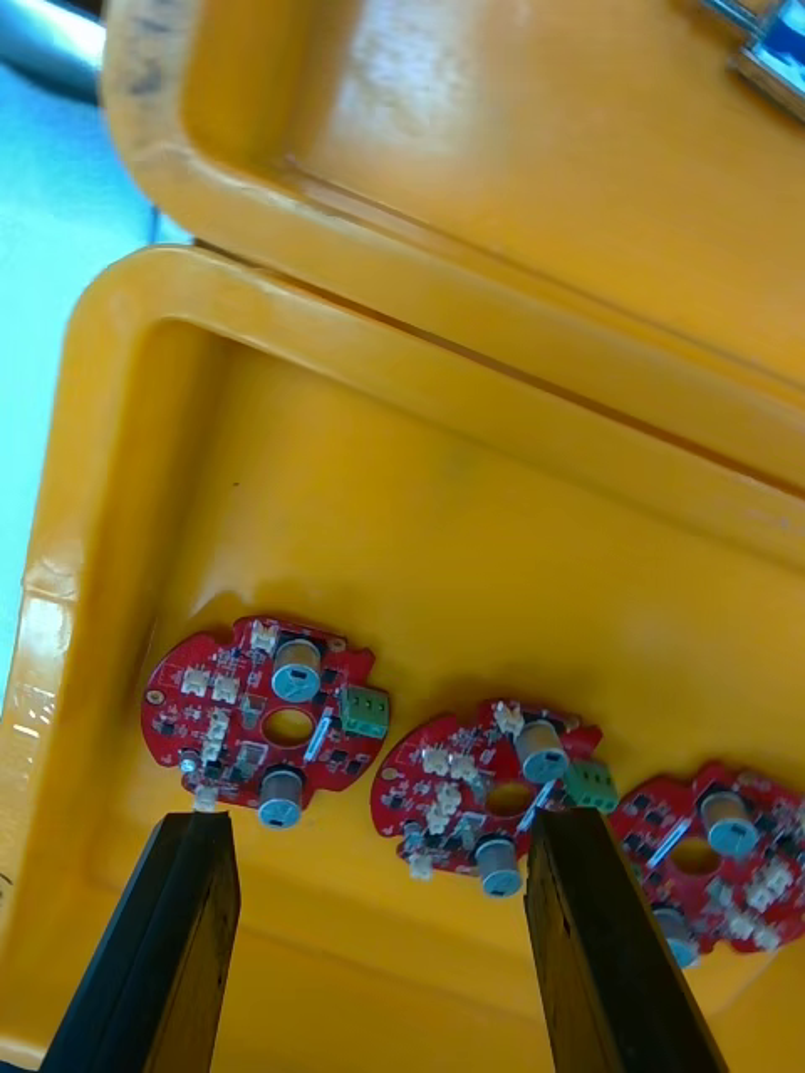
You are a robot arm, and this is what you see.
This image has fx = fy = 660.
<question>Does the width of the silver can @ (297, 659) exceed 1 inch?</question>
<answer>no</answer>
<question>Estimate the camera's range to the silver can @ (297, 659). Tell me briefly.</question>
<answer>The depth is 8.6 inches.</answer>
